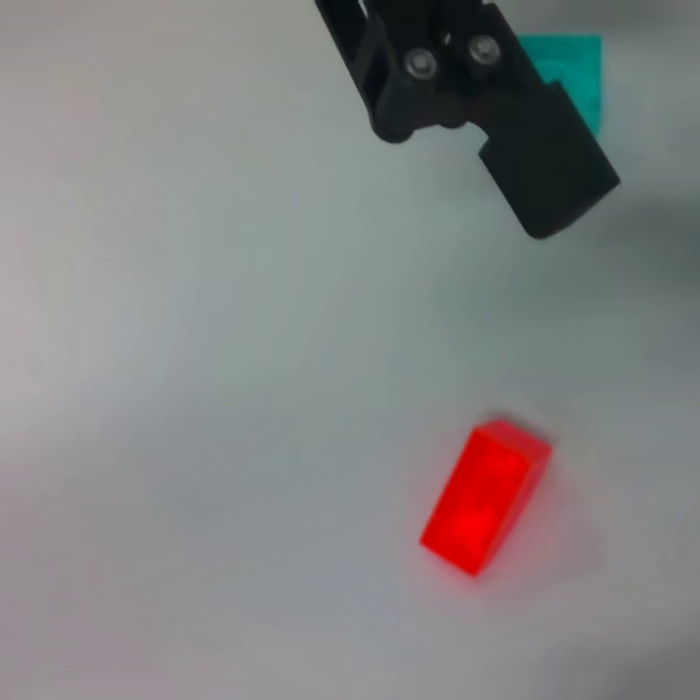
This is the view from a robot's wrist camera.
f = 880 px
After a vertical flip of this frame, where would the small red block at pixel column 502, row 463 appear: right or left?
right

If the teal block at pixel column 566, row 59 must end up exactly halfway across the photo, which way does it travel, left or right?
left

If each object's y is its pixel distance from the top edge of the image, which is farther from zero, the small red block at pixel column 502, row 463 or the teal block at pixel column 566, row 59?
the small red block

Which side of centre would the teal block at pixel column 566, row 59 appear on in a copy of this photo wrongly mirrored left-to-right twice, left or right?
right

Which side border of the image, left or right, has more space between it and the small red block at pixel column 502, row 463?
left

